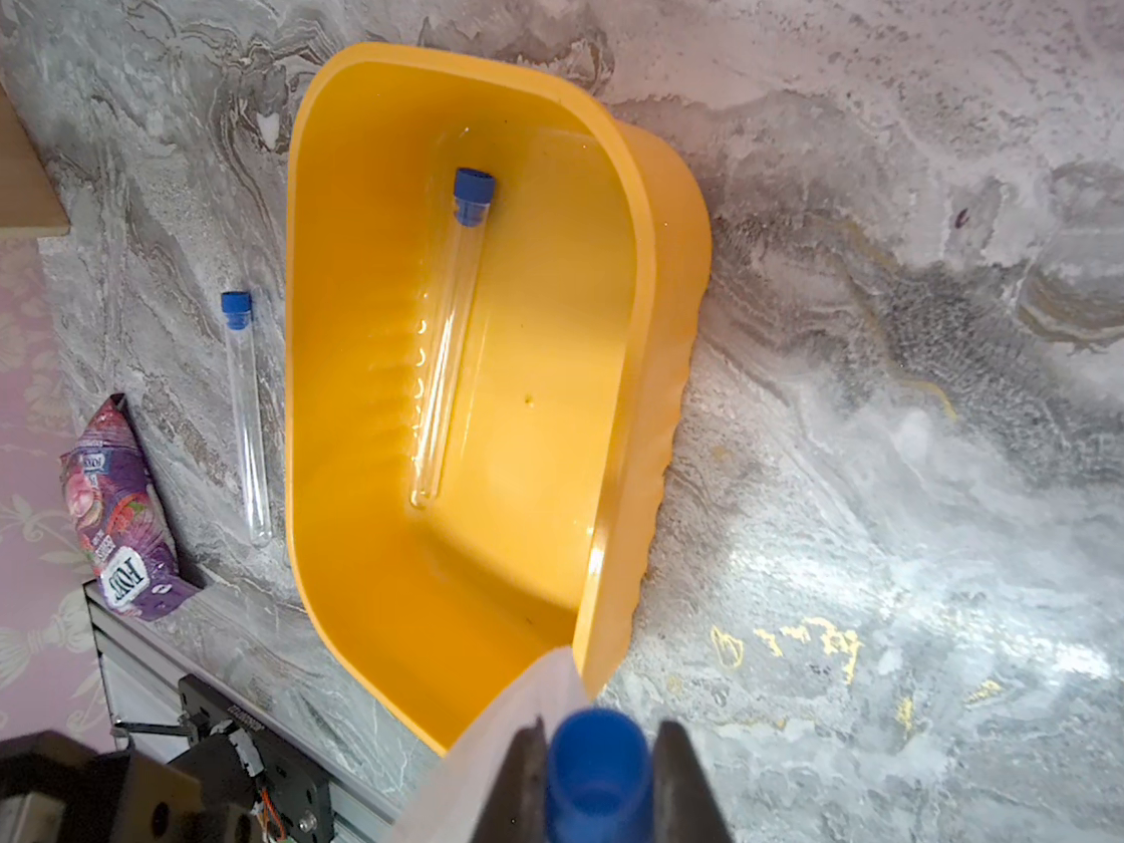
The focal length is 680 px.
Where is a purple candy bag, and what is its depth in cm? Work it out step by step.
Pixel: (103, 469)
Edges: (86, 426), (160, 617)
Apparent size = √((160 − 86)² + (617 − 426)²) = 205 px
True size ≈ 16.0 cm
Distance = focal length × true size / apparent size = 680 × 16.0 / 205 = 53.1 cm
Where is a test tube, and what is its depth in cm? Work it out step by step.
Pixel: (459, 268)
Edges: (413, 504), (475, 171)
Apparent size = √((475 − 413)² + (504 − 171)²) = 339 px
True size ≈ 16.0 cm
Distance = focal length × true size / apparent size = 680 × 16.0 / 339 = 32.1 cm
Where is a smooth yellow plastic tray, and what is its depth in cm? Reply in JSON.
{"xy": [492, 577], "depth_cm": 33.0}
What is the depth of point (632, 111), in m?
0.24
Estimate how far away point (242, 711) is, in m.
0.54
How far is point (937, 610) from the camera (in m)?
0.22
